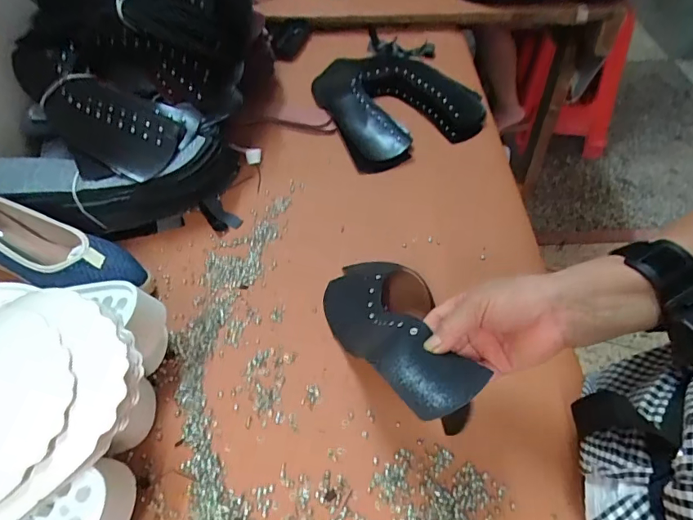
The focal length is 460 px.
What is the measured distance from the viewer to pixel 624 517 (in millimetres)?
297

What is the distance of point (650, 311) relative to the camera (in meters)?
0.32

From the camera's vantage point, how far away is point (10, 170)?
1.893ft

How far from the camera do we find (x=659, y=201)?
5.089 feet

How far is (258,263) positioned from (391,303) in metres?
0.17

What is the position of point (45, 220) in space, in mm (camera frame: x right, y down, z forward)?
(-345, -46, 550)

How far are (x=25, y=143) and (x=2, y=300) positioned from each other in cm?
26.2

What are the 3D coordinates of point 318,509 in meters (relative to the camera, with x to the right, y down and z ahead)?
(-0.024, 0.219, 0.405)

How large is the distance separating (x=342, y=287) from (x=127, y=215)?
1.025 ft

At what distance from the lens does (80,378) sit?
35.4cm

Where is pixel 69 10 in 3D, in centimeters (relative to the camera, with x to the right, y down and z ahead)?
(-36.9, -33.4, 63.7)

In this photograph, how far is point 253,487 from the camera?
419 millimetres

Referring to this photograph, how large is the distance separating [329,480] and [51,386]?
0.24 m

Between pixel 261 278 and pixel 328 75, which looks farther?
pixel 328 75

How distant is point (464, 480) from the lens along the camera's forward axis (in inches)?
16.02

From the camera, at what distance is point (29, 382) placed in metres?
0.36

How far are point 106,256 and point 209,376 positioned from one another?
189 millimetres

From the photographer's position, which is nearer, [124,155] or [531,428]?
[531,428]

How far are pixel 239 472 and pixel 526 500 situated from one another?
0.26 metres

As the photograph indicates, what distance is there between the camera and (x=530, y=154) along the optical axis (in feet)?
4.10

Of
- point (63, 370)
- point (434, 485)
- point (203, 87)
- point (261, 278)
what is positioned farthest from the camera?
point (203, 87)

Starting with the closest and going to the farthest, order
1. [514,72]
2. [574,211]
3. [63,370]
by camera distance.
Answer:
[63,370] → [514,72] → [574,211]

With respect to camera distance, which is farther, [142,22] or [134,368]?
[142,22]
